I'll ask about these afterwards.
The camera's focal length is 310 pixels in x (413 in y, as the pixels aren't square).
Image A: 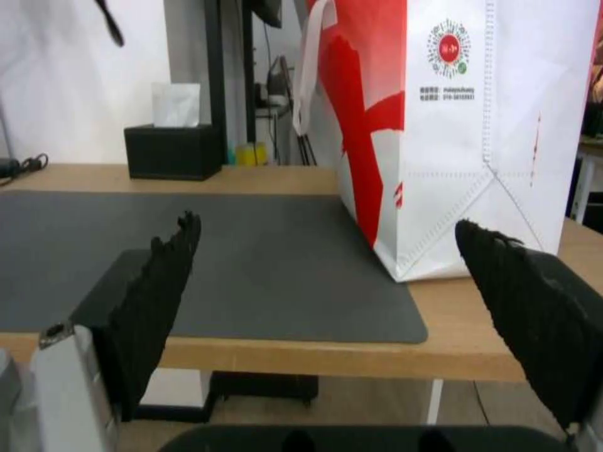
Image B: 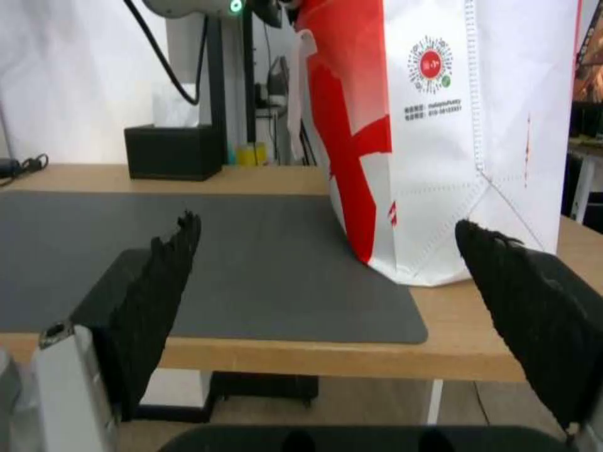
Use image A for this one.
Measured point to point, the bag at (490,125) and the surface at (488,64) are 4.6 cm apart.
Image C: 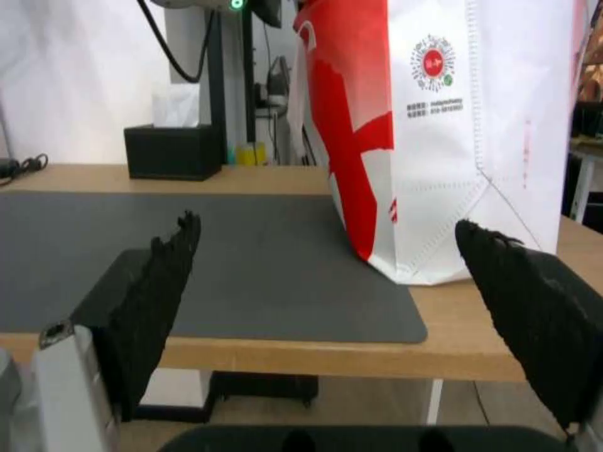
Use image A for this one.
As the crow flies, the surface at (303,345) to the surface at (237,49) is 122.2 cm.
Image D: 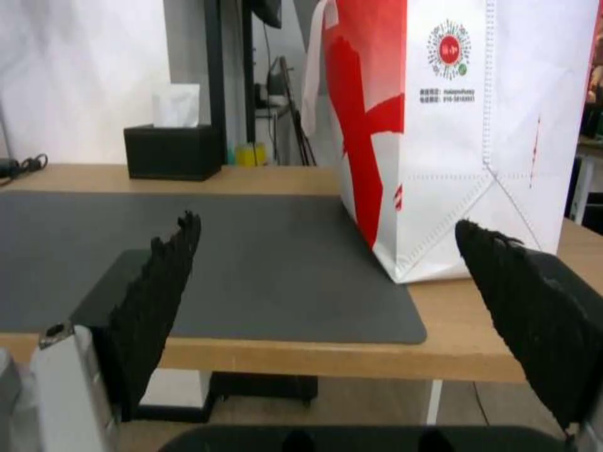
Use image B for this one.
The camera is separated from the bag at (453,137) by 32.1 cm.
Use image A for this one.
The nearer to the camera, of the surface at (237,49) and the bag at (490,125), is the bag at (490,125).
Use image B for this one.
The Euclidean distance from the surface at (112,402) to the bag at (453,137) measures 33.9 cm.
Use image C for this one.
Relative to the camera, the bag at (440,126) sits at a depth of 32.0 cm.
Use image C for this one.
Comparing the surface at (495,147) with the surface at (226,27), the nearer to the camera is the surface at (495,147).
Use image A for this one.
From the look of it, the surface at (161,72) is 85.1 cm from the camera.
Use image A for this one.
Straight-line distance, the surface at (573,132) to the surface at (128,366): 43.4 cm.
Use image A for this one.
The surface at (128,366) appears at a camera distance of 7.5 cm.
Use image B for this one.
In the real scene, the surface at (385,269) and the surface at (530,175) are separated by 17.4 cm, point to point.
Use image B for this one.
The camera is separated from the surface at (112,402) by 7.4 cm.
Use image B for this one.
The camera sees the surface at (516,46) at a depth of 31.0 cm.
